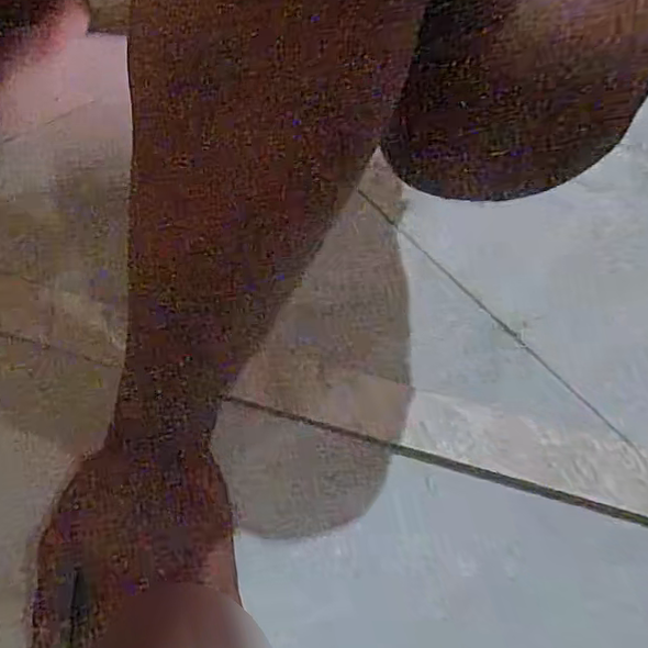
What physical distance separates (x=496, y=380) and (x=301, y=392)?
0.14 m

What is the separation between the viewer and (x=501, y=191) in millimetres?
282

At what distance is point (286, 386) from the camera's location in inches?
17.13

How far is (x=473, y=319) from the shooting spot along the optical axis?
0.50 metres

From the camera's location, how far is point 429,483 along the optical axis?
43.1 cm

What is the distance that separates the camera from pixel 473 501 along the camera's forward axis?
0.43 meters

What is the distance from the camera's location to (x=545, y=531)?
0.44m

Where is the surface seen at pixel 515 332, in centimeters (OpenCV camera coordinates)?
(12.9, -0.1, 50.2)

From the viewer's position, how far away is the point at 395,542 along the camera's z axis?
417mm

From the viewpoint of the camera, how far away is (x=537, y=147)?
0.877 ft

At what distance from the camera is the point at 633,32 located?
233 millimetres

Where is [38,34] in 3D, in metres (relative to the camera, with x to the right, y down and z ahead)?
(-0.253, -0.260, 0.484)

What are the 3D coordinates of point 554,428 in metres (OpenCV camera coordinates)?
(0.137, 0.060, 0.462)
